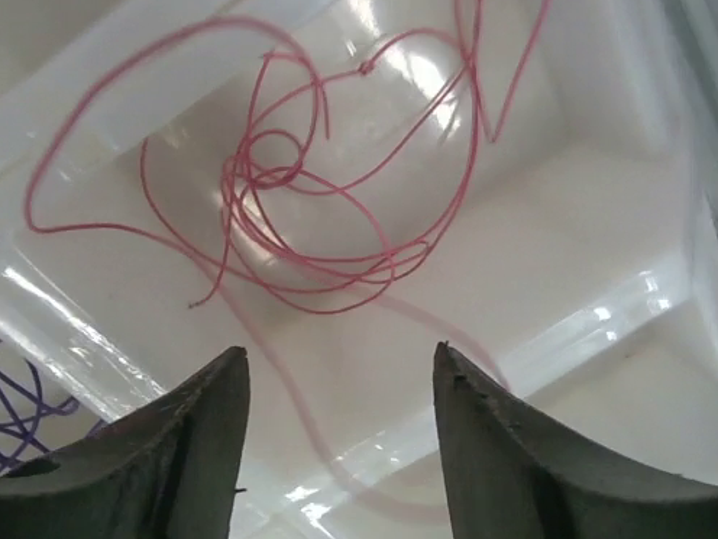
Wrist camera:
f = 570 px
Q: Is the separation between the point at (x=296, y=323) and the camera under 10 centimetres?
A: no
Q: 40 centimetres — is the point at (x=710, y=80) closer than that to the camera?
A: yes
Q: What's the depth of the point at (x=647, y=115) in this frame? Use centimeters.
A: Depth: 17.4 centimetres.
